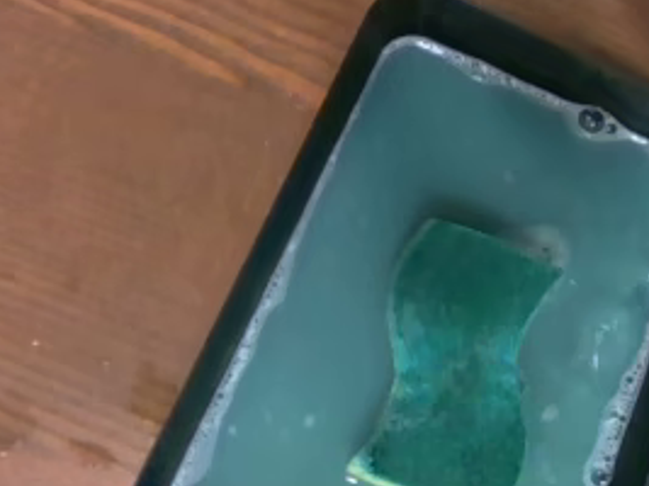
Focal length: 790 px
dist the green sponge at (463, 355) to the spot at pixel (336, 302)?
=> 6.5cm.
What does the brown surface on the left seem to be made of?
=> Wood
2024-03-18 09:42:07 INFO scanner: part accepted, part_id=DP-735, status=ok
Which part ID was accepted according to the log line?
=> DP-735
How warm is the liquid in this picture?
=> I can't tell how warm the liquid is from a photo.
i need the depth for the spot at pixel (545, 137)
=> 37.8cm.
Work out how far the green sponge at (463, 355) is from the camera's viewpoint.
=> 33.0cm.
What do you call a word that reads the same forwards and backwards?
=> A word that reads the same in both directions is called a palindrome.
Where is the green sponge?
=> The green sponge is in cloudy liquid inside a dark container.
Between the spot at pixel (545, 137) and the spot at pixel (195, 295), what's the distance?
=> 18.0cm.
